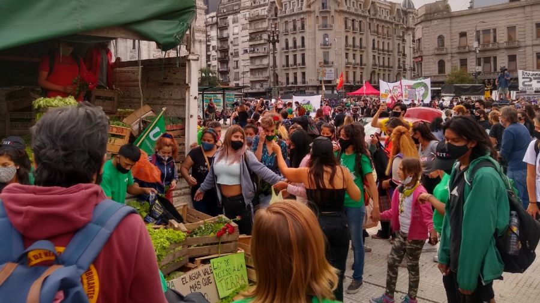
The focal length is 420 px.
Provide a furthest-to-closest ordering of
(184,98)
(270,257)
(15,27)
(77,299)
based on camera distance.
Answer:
(184,98)
(15,27)
(270,257)
(77,299)

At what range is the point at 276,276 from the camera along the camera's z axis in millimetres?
1864

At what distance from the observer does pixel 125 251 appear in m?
1.61

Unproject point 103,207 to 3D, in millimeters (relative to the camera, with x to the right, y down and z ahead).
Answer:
(-629, 213, 1597)

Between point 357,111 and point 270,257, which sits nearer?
point 270,257

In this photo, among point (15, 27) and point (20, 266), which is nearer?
point (20, 266)

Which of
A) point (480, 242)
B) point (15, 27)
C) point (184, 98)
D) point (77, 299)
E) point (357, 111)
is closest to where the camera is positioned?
point (77, 299)

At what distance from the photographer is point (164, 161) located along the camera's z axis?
18.9 feet

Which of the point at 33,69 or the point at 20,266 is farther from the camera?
the point at 33,69

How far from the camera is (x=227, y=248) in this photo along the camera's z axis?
474 cm

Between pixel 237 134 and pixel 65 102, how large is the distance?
2069mm

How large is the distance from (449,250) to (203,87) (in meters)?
22.3

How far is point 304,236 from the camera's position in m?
1.87

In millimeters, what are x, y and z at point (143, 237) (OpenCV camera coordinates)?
(-503, 342, 1675)

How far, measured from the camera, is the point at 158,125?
5965 mm

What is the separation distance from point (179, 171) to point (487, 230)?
4.56 m

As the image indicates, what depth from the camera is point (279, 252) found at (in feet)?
6.06

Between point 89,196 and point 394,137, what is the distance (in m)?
5.04

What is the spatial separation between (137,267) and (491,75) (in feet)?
215

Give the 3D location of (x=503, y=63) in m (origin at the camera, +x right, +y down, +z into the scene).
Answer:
(31.62, -11.96, 57.34)

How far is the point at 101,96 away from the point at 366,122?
9.73m

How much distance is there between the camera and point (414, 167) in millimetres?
4691

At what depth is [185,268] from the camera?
4523 mm
